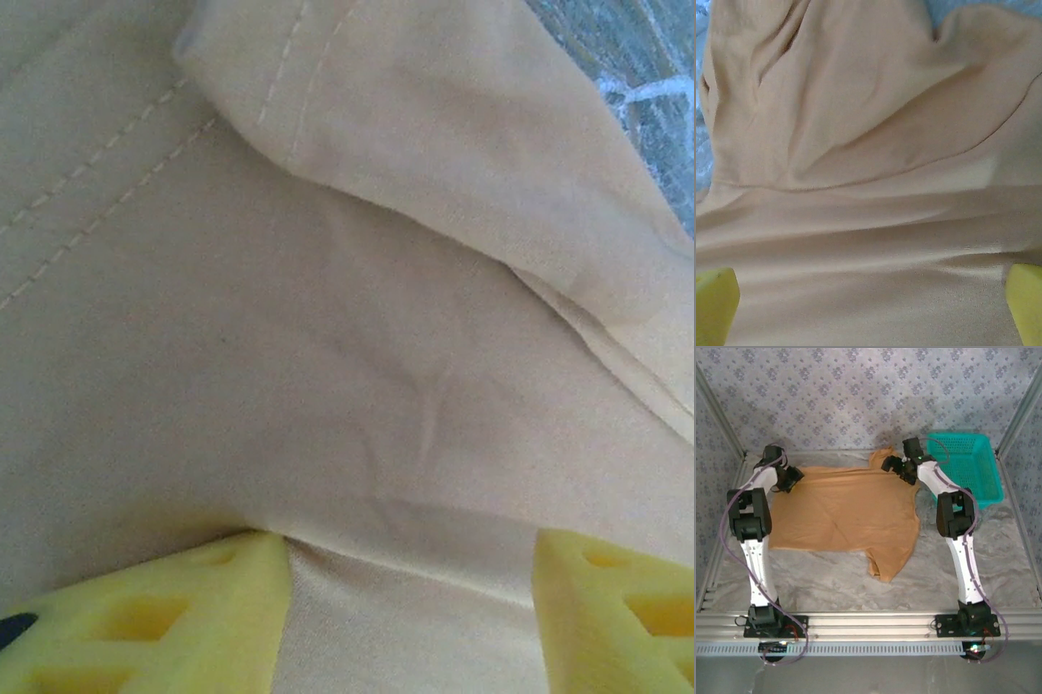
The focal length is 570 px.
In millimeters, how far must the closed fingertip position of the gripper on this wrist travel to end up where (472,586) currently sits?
25

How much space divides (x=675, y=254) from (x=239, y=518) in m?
0.102

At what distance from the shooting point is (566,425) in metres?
0.114

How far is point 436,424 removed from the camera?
0.336 ft

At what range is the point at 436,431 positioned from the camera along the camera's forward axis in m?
0.102

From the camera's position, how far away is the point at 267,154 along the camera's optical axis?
83 mm

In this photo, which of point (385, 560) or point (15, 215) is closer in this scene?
point (15, 215)

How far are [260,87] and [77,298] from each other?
38mm

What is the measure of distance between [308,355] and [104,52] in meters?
0.049

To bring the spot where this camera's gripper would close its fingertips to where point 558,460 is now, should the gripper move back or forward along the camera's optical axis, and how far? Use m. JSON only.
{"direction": "forward", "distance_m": 0.023}

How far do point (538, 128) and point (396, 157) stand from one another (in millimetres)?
29

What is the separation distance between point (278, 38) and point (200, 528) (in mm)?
73

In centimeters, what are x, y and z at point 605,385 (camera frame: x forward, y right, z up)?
(11.7, 5.5, -0.8)

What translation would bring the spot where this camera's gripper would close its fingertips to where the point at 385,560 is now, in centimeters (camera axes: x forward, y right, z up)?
(0.8, -0.3, -0.3)

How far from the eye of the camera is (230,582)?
74 millimetres

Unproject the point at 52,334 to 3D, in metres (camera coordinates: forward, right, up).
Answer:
(0.078, -0.039, 0.002)

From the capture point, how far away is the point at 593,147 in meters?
0.104

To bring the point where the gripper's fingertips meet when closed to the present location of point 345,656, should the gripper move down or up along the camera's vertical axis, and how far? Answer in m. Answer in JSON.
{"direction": "down", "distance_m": 0.021}

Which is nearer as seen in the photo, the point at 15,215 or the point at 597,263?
the point at 15,215

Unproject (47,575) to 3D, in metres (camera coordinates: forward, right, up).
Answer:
(0.082, -0.041, -0.032)

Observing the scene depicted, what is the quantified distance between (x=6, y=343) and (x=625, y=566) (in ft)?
0.282

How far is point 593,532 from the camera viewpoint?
4.81 inches

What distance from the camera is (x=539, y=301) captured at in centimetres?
10.8

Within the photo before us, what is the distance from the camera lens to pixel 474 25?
3.58 inches
